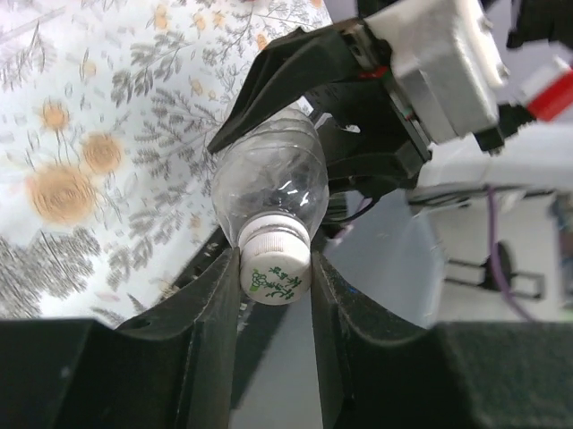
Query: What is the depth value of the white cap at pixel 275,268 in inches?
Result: 5.4 inches
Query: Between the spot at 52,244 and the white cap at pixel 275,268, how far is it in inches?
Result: 7.0 inches
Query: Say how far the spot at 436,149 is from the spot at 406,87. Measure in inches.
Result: 10.1 inches
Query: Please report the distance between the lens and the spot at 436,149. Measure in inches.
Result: 14.1 inches
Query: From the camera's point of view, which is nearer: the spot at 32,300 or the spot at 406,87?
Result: The spot at 406,87
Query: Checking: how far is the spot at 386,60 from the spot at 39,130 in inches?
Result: 8.7 inches
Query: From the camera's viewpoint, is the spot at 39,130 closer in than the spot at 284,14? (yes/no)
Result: Yes
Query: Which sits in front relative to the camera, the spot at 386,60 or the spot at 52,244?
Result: The spot at 386,60
